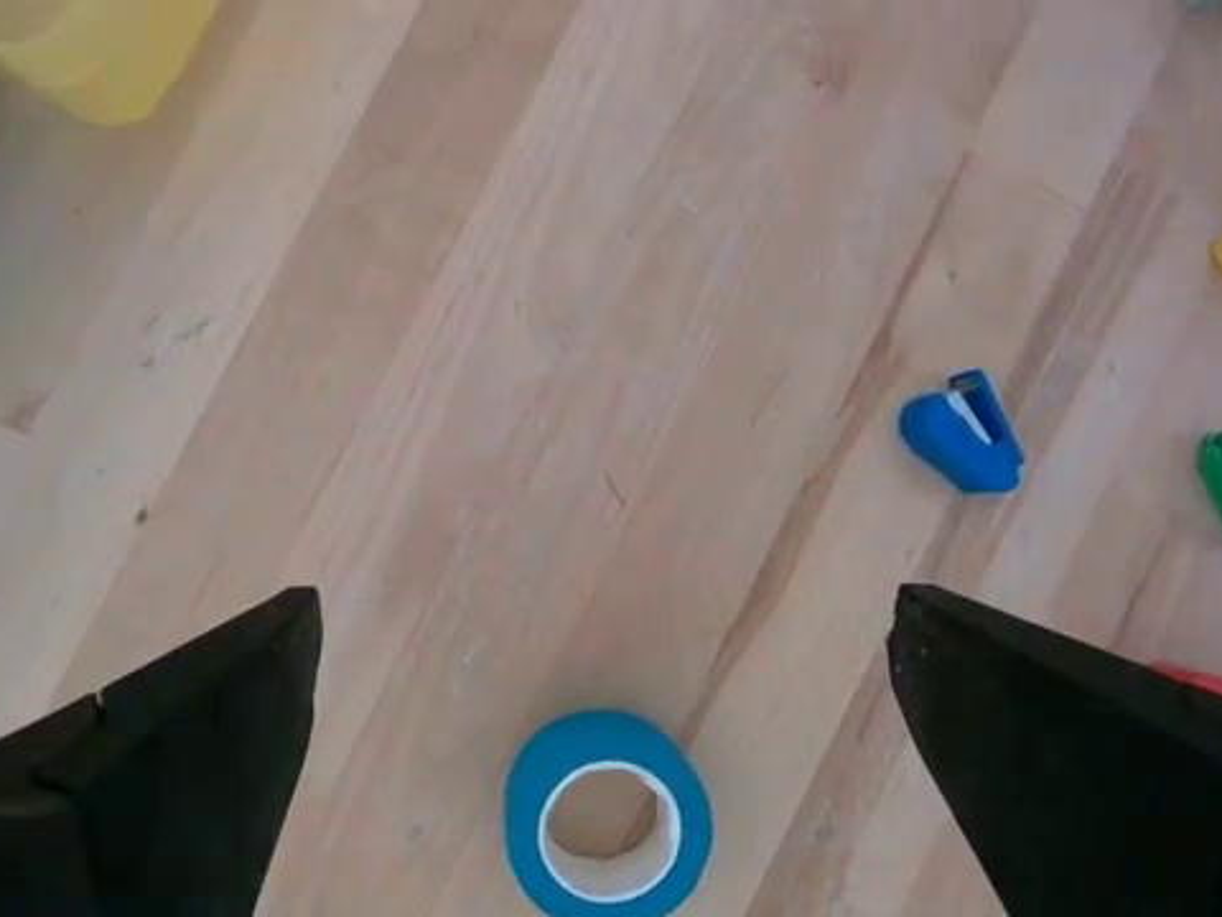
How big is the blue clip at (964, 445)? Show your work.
Physical size ≈ 3.7 cm
Opposite edges: (937, 390), (988, 493)
Size in pixels = √((988 - 937)² + (493 - 390)²) = 115 px
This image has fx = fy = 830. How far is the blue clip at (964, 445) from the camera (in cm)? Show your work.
Depth = focal length · physical size / size in pixels = 830 · 3.7 / 115 = 26.7 cm
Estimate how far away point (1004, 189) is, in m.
0.278
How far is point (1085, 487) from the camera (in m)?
0.276
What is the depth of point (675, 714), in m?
0.268
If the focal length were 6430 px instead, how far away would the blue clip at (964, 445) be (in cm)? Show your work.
Depth = focal length · physical size / size in pixels = 6430 · 3.7 / 115 = 206.9 cm
